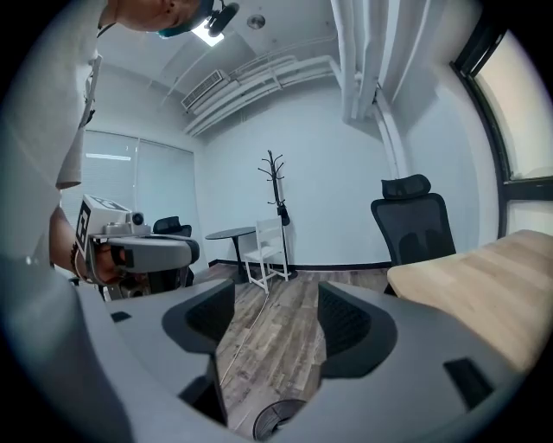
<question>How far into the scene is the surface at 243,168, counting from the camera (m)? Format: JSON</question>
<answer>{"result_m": 2.05}</answer>
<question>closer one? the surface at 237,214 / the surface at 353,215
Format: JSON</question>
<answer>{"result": "surface at 353,215"}</answer>
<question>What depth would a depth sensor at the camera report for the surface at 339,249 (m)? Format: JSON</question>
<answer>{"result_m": 1.61}</answer>
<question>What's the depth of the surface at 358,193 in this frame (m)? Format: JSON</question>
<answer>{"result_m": 1.45}</answer>
